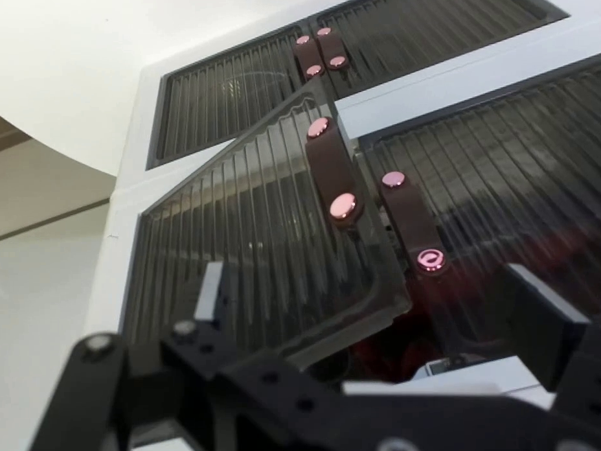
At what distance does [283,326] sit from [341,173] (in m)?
0.087

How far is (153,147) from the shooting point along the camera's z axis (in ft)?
1.611

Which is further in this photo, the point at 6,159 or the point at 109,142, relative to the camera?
the point at 6,159

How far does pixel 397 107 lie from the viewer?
0.408 m

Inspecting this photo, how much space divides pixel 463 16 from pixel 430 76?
99 millimetres

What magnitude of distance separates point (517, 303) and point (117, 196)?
0.389 m

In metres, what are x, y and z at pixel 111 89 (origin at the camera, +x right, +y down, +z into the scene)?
(-0.274, -0.197, 0.671)

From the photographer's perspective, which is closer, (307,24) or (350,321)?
(350,321)

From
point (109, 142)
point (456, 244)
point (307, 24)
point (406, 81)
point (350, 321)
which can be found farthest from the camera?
point (109, 142)

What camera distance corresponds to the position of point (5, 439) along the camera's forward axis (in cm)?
69.6

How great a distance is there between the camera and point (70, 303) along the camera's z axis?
2.851ft

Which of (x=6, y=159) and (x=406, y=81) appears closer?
(x=406, y=81)

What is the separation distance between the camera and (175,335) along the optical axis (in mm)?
113

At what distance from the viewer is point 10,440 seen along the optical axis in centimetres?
69.2

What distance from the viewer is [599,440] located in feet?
0.252

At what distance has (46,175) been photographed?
1256 millimetres

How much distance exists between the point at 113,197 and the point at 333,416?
0.416 meters

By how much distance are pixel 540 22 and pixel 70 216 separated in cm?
100.2

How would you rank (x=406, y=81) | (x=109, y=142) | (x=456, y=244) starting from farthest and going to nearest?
(x=109, y=142) > (x=406, y=81) > (x=456, y=244)

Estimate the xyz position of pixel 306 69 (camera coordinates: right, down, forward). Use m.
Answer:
(0.006, -0.164, 0.501)

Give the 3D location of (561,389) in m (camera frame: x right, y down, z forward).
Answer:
(0.048, 0.030, 0.092)

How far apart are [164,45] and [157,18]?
3.6cm

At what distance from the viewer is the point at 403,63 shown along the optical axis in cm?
45.3
